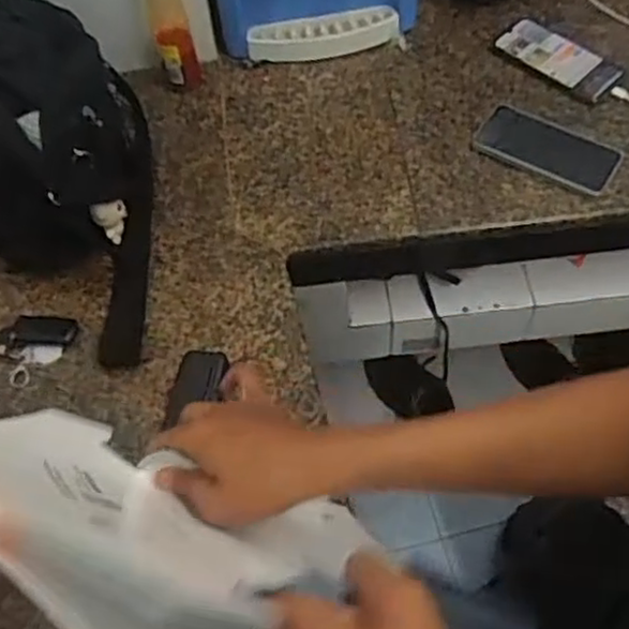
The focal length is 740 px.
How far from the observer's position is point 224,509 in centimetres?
47.3

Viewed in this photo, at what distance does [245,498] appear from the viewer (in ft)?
1.53

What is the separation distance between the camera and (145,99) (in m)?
1.00

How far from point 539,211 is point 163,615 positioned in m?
0.69

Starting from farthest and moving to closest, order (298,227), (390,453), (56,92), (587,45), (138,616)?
1. (587,45)
2. (298,227)
3. (56,92)
4. (390,453)
5. (138,616)

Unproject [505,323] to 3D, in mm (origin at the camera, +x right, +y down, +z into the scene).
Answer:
(272, 12, 1063)

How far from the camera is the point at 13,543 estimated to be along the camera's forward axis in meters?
0.32

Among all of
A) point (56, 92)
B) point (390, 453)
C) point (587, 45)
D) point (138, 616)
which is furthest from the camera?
point (587, 45)

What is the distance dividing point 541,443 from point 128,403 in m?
0.46

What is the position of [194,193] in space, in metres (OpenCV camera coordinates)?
(-0.147, -0.148, 0.911)

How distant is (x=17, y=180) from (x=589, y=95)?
0.69 m

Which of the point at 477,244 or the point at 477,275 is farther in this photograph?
the point at 477,275

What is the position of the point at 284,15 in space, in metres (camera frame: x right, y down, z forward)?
(-0.039, -0.394, 0.980)

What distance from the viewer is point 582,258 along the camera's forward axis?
970mm

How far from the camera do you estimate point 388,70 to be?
3.282ft

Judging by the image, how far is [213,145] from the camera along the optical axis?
0.95 metres

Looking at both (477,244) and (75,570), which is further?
(477,244)

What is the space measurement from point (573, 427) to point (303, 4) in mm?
723

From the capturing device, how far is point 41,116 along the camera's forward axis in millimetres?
757

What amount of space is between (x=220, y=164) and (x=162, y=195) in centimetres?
8.3

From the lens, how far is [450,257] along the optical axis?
35.69 inches

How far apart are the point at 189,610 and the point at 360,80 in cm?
81.8

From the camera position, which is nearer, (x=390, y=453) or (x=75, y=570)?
(x=75, y=570)
